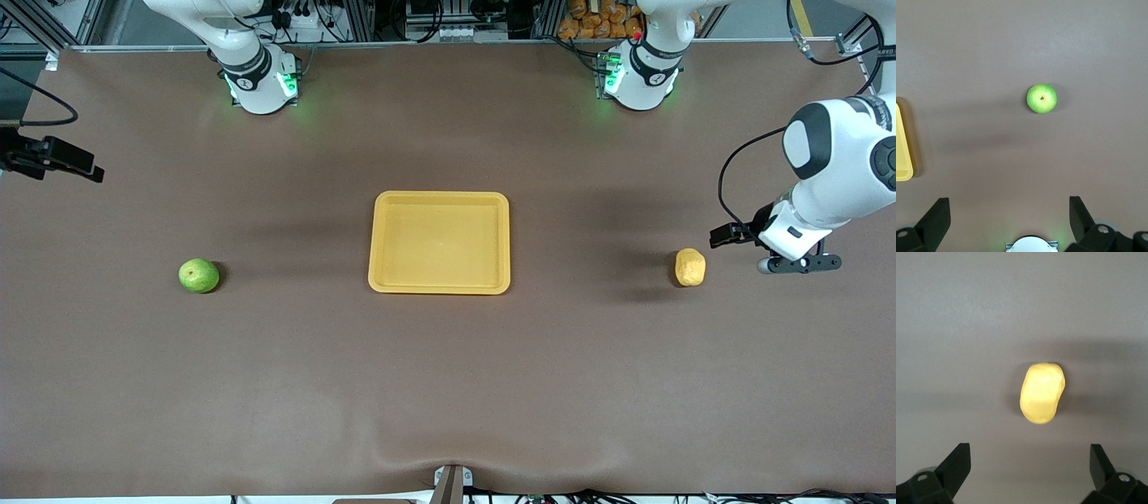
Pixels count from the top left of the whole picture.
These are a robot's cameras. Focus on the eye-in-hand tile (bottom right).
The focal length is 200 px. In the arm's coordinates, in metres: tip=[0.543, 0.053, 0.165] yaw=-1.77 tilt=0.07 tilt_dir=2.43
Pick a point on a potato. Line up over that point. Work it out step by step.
Potato: at (1042, 392)
Going straight down, the gripper lands at: (1038, 411)
Error right in the picture ≈ 0.006 m
Error up in the picture ≈ 0.028 m
Picture right, in the arm's axes = (cos(yaw), sin(yaw)) = (cos(-1.77), sin(-1.77)) = (-0.198, -0.980)
Picture up, in the arm's axes = (-sin(yaw), cos(yaw)) = (0.980, -0.198)
Move = error right × picture right + error up × picture up = 0.006 × (-0.198, -0.980) + 0.028 × (0.980, -0.198) = (0.026, -0.011) m
New position = tip + move = (0.543, 0.053) + (0.026, -0.011) = (0.569, 0.042) m
Length of the move = √(0.026² + (-0.011)²) = 0.028 m
Lined up to begin with (within 0.02 m)? 0.028 ≥ 0.02, so no
